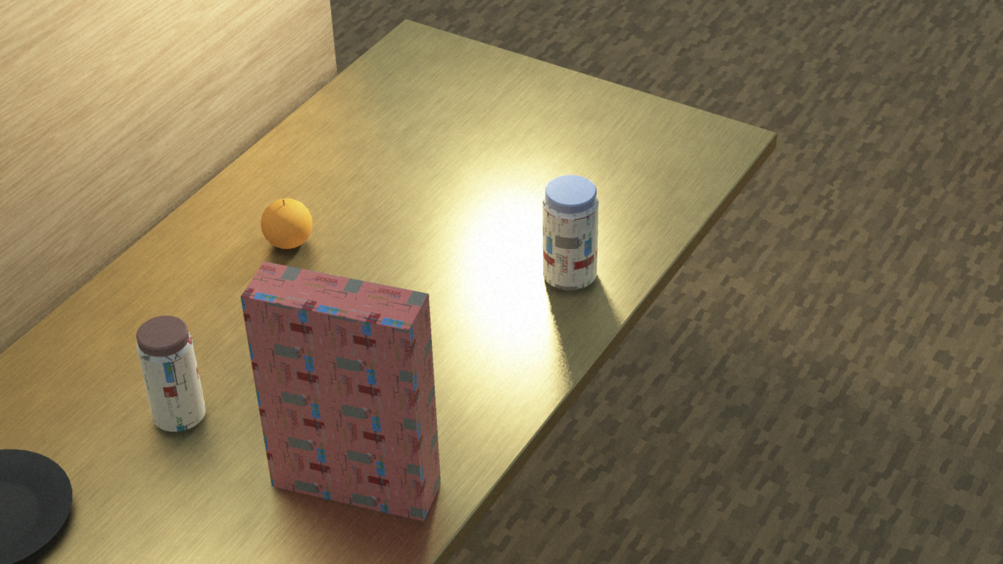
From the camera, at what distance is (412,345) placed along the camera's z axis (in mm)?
1658

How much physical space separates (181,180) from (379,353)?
3.239ft

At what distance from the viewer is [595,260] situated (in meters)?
2.119

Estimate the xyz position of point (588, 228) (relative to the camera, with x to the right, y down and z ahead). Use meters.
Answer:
(0.112, -0.069, 2.067)

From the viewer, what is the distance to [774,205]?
3700mm

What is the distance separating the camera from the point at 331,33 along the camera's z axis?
9.157ft

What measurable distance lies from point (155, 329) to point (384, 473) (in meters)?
0.327

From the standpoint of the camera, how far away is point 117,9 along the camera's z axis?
90.07 inches

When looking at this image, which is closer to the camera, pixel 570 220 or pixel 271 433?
pixel 271 433

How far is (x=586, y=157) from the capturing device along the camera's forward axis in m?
2.360

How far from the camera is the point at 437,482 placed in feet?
6.091

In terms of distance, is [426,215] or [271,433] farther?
[426,215]

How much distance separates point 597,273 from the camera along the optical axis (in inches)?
85.00

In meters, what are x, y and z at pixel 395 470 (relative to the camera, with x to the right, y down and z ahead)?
(-0.119, 0.211, 1.787)

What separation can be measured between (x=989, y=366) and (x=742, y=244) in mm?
613

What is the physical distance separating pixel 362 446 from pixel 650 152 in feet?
2.598

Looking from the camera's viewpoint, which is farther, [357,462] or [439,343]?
[439,343]
